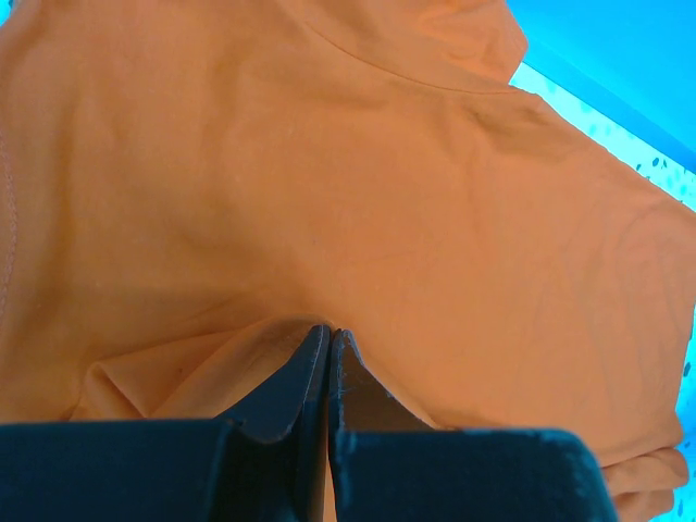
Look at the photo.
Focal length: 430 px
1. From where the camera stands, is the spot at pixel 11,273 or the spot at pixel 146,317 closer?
spot at pixel 11,273
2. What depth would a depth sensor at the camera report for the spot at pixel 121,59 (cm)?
17.0
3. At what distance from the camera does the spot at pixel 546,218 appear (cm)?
32.0
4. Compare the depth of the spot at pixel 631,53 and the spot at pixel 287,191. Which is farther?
spot at pixel 631,53
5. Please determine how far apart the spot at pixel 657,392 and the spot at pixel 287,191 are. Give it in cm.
45.3
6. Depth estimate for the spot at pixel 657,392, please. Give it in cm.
44.1
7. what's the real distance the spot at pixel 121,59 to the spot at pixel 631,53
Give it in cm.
36.6
